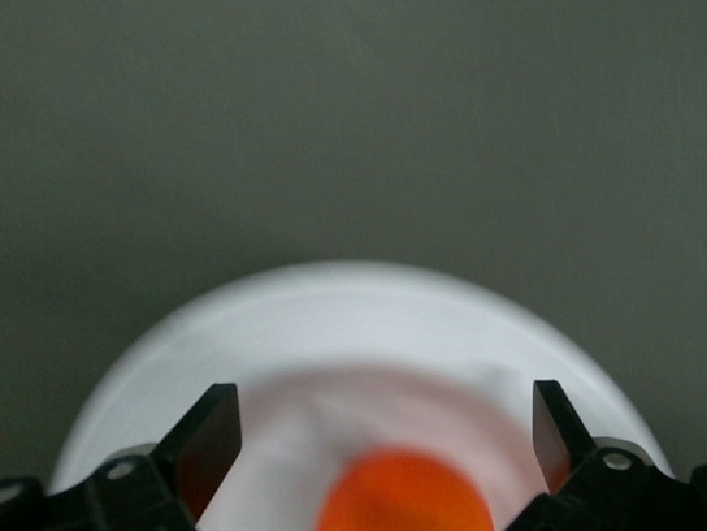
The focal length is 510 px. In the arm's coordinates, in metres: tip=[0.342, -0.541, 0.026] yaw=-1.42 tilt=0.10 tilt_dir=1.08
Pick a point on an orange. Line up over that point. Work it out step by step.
Orange: at (404, 496)
Where the gripper would land: (395, 394)
Error right in the image ≈ 0.002 m
Error up in the image ≈ -0.041 m
Image right, in the arm's axes = (cos(yaw), sin(yaw)) = (cos(-1.42), sin(-1.42)) = (0.150, -0.989)
Image up, in the arm's axes = (-sin(yaw), cos(yaw)) = (0.989, 0.150)
Move = error right × image right + error up × image up = 0.002 × (0.150, -0.989) + (-0.041) × (0.989, 0.150) = (-0.040, -0.008) m
Goal = tip + move = (0.342, -0.541) + (-0.040, -0.008) = (0.302, -0.549) m
Distance to move = √((-0.040)² + (-0.008)²) = 0.041 m
Lined up before moving (within 0.02 m)? 0.041 ≥ 0.02, so no
